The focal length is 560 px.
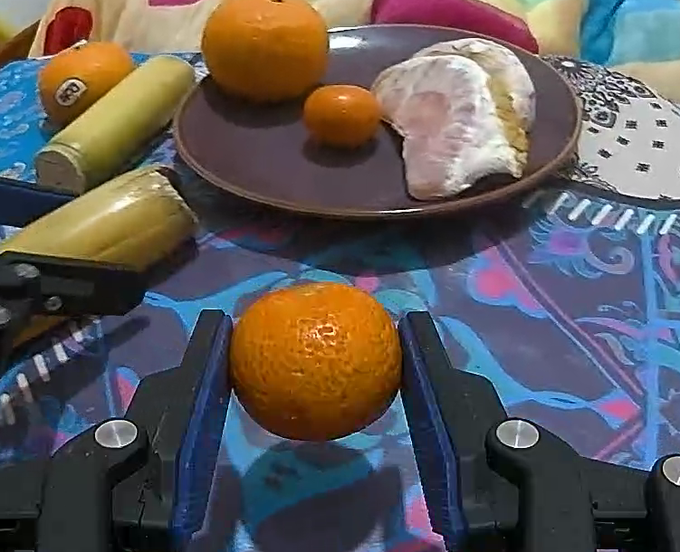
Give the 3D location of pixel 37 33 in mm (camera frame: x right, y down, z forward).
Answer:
(-457, -353, 698)

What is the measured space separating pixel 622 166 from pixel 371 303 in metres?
0.179

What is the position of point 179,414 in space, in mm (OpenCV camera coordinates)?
(-26, 24, 88)

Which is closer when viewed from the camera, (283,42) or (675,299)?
(675,299)

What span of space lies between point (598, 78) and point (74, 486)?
0.315 m

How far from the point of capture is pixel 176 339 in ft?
0.610

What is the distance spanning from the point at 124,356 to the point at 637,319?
17.7 cm

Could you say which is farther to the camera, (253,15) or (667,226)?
(253,15)

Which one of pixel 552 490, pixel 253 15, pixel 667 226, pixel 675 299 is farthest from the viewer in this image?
pixel 253 15

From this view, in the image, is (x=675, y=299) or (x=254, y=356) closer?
(x=254, y=356)

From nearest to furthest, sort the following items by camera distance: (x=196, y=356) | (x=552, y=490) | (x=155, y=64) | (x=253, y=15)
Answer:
1. (x=552, y=490)
2. (x=196, y=356)
3. (x=253, y=15)
4. (x=155, y=64)

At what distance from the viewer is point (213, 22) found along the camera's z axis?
0.865ft

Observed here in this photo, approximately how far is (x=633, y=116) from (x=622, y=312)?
13.4cm

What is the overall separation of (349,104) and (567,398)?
0.493 feet

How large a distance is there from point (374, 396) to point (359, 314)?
0.017 meters

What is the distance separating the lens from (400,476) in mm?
149

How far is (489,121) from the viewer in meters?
0.205

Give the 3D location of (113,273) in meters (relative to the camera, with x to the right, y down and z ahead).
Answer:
(-0.074, 0.001, 0.173)

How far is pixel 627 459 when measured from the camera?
14.3 cm

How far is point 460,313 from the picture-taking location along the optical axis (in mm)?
189

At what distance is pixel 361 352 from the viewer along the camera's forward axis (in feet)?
0.356

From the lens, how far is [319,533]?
137 mm

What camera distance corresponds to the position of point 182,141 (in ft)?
0.783
